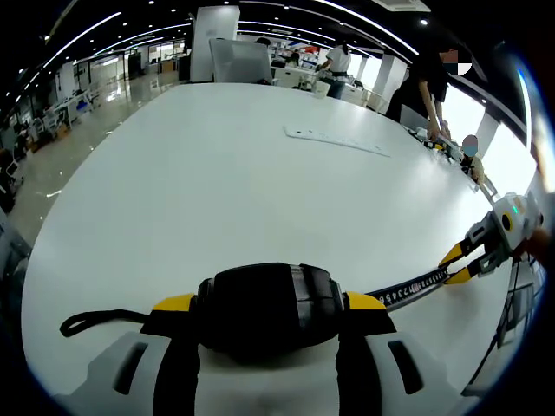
Compared to pixel 221,159, how much farther from the lens is pixel 270,122? Answer in centimeters. Roughly is fine.
Along the depth axis, pixel 270,122 lies beyond pixel 221,159 by 13 cm.
Compared to pixel 132,146, how much farther from the lens is pixel 313,59? Answer in centimeters. Roughly is fine.
Along the depth axis, pixel 313,59 lies beyond pixel 132,146 by 327 cm.
Compared to pixel 338,207, how much farther from the lens is pixel 283,166? Answer in centimeters. Roughly is fine.
Along the depth axis, pixel 283,166 lies beyond pixel 338,207 by 4 cm.
does pixel 322,162 exceed 50 cm in distance from the camera
Yes or no?
No.
Distance, pixel 338,207 to pixel 313,59? Answer in centimeters. Roughly is fine.
The distance separating pixel 338,207 and pixel 313,59 is roughly 535 cm.
Q: distance between pixel 270,122 and pixel 283,166? Answer in centimeters. Roughly is fine.
The 3D distance between pixel 270,122 and pixel 283,166 comes to 19 cm.
